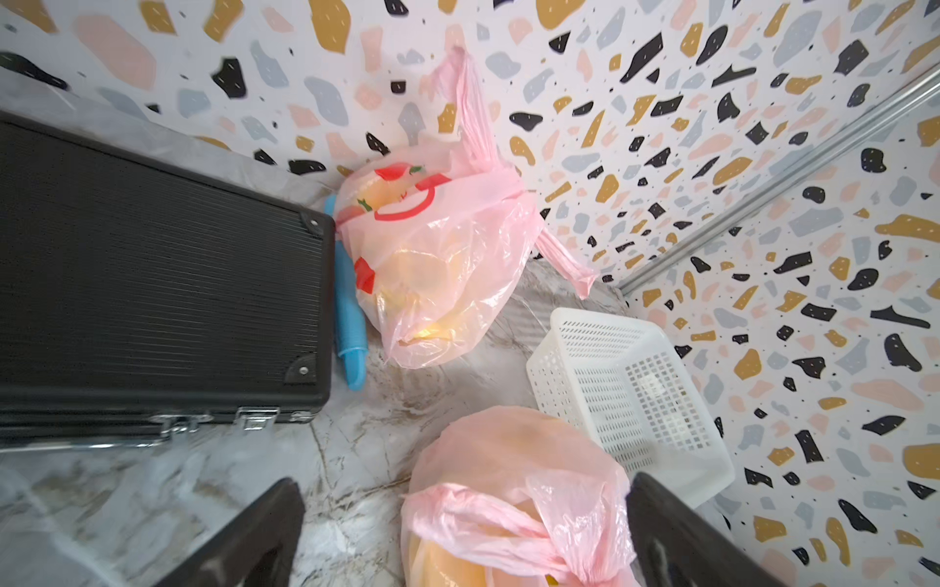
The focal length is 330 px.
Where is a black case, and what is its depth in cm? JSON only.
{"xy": [168, 276], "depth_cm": 24.7}
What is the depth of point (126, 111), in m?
0.352
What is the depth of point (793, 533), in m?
0.608
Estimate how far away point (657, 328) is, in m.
0.632
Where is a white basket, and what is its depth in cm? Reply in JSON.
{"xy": [608, 377], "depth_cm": 63.0}
